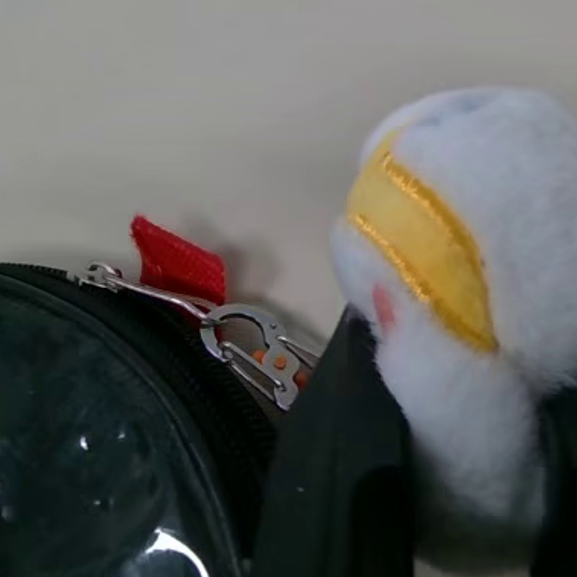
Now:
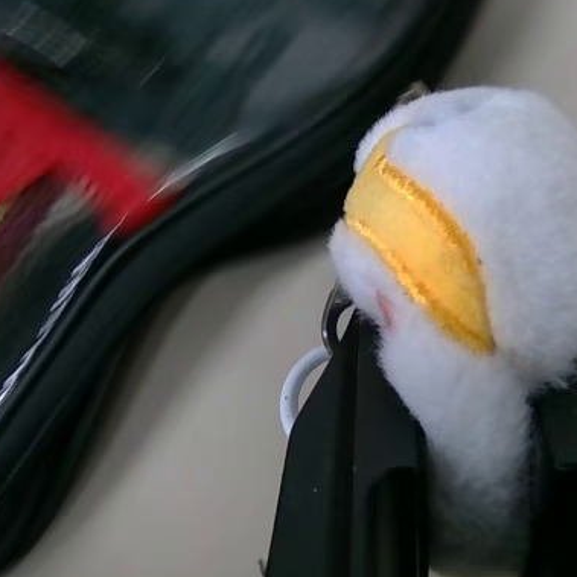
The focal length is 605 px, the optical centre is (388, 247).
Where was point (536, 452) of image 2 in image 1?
on the gripper
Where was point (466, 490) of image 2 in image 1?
moved
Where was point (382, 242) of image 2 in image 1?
moved
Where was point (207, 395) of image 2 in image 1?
out of view
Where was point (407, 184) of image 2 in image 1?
moved
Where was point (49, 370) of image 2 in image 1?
moved
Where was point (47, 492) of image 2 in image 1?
out of view
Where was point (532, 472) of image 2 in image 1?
on the gripper
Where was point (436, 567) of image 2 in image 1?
on the gripper
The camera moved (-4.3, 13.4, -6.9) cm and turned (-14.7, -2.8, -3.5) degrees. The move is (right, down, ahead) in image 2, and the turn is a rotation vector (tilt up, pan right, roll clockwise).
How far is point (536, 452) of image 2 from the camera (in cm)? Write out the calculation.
In image 1: it moves with the camera, so can't triangulate
Depth by eye ≈ 6.4 cm
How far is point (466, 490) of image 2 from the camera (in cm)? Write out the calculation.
In image 1: it moved, so can't triangulate
Depth by eye ≈ 6.3 cm
